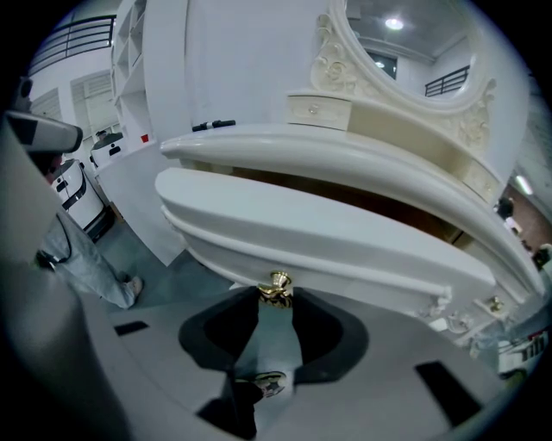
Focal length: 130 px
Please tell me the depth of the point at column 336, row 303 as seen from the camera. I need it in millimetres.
About 64 mm
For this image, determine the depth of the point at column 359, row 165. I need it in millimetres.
About 74 mm
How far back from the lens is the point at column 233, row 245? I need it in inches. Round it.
About 4 in
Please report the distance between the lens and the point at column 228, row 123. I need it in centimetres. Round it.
About 48 cm
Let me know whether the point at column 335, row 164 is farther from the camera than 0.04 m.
Yep
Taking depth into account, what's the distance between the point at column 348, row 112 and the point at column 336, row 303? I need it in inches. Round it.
About 16 in
